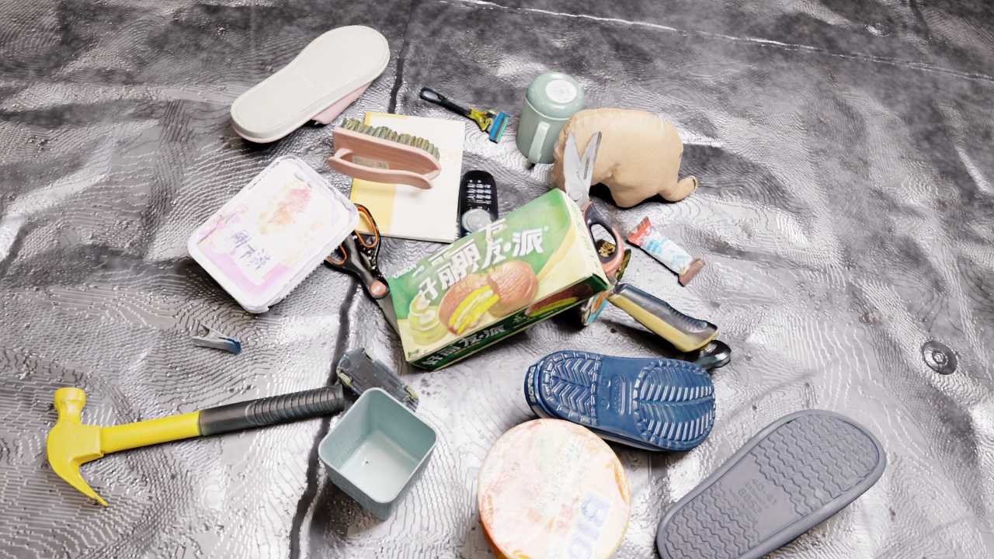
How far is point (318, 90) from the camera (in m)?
0.977
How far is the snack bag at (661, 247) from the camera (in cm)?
96.0
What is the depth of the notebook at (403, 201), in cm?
97.6
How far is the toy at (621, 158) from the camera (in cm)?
95.8
